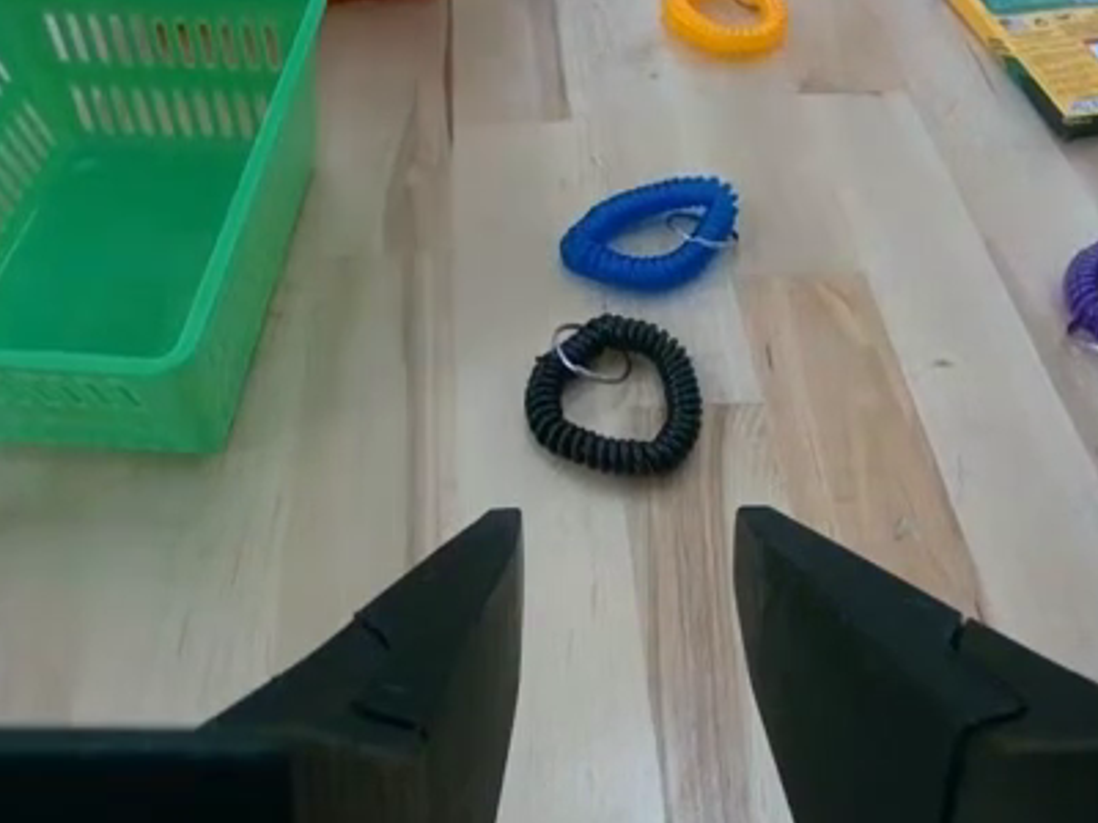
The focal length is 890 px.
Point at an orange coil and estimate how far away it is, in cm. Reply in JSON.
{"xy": [731, 42], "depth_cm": 35.0}
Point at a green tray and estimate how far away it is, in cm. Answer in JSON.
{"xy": [1, 281], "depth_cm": 27.1}
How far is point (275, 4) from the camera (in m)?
0.27
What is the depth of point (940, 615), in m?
0.08
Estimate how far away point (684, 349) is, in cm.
25.5
